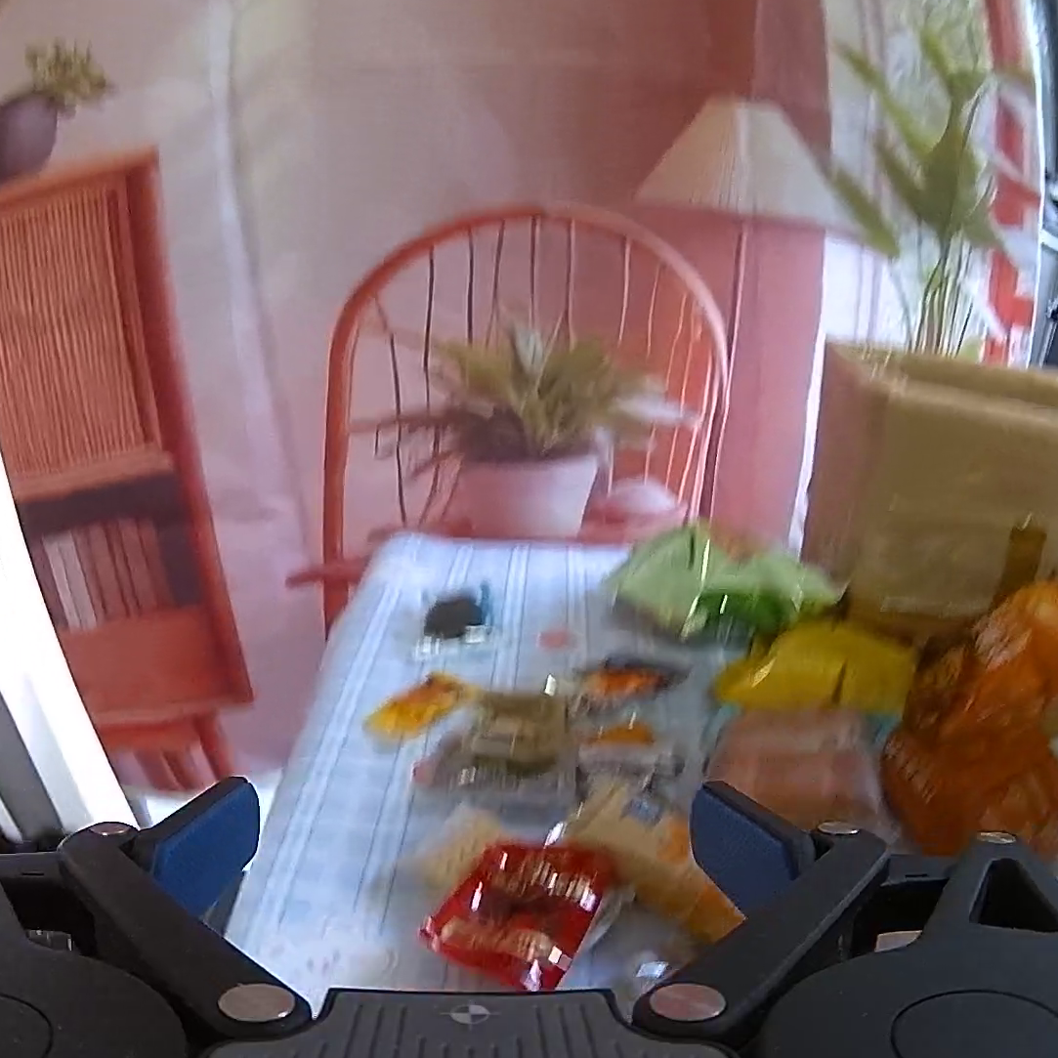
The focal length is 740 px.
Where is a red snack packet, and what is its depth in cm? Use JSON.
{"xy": [514, 921], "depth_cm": 30.2}
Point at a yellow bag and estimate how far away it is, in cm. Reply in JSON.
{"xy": [824, 661], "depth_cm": 38.9}
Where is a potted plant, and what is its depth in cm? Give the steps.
Location: (535, 410)
Endpoints: (450, 499), (600, 343)
Size in pixels = sqrt((600 - 450)**2 + (499 - 343)**2) = 216 px
Physical size ~ 21.0 cm
Distance = focal length * physical size / size in pixels = 740 * 21.0 / 216 = 71.9 cm
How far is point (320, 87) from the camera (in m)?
0.49
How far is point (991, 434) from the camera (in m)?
0.34
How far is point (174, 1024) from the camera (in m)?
0.06
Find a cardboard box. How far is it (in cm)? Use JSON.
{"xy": [959, 481], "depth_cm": 36.7}
